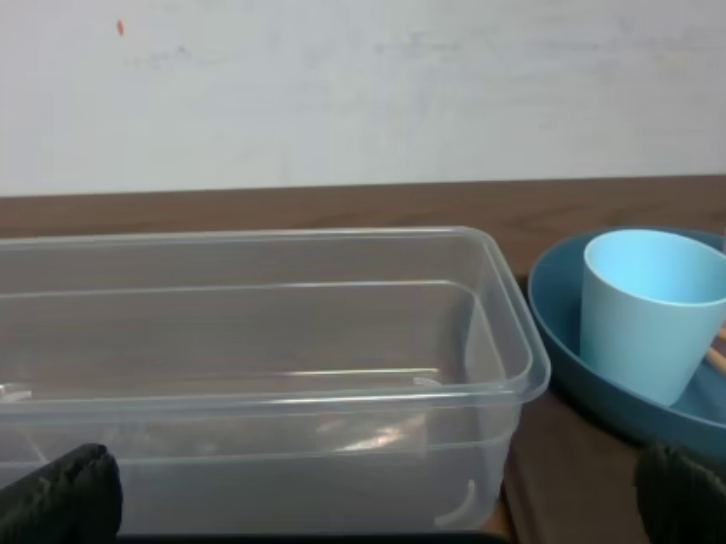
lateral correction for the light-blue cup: right
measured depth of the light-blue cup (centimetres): 32.3
